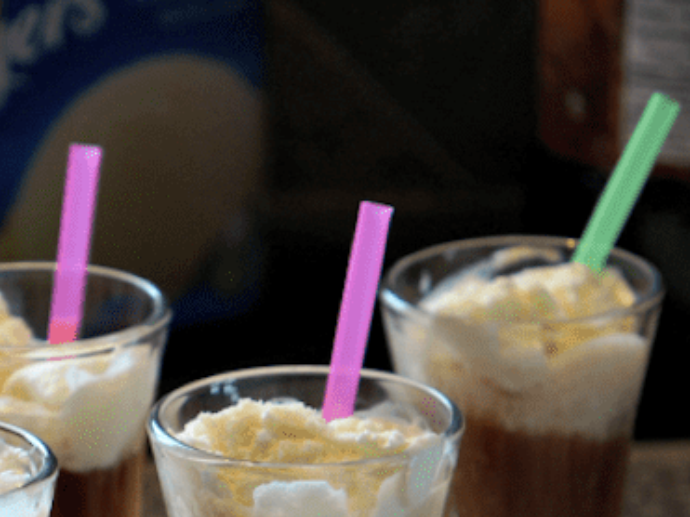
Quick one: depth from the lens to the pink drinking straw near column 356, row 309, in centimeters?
Around 42 cm.
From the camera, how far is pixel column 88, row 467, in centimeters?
Close to 46 cm.
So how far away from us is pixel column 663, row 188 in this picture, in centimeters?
I'd estimate 58 cm.
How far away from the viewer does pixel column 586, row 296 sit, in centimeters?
Roughly 48 cm from the viewpoint.
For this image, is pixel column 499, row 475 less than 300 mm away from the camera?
No
